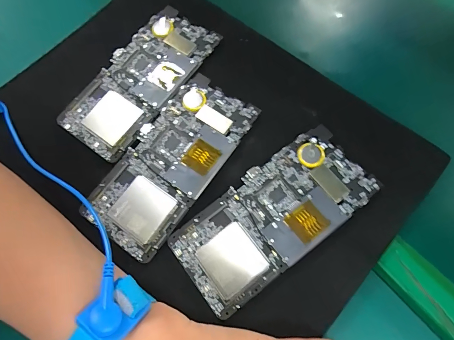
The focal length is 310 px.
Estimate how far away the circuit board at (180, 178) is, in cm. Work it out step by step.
Endpoints: (223, 94), (112, 240)
Physical span ≈ 15.0 cm
Span in the image = √((223 - 112)² + (240 - 94)²) = 183 px
Depth = focal length · physical span / span in the image = 310 · 15.0 / 183 = 25.4 cm
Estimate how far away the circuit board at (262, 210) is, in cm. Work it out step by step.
Endpoints: (193, 281), (345, 155)
Physical span ≈ 15.1 cm
Span in the image = √((345 - 193)² + (281 - 155)²) = 197 px
Depth = focal length · physical span / span in the image = 310 · 15.1 / 197 = 23.8 cm
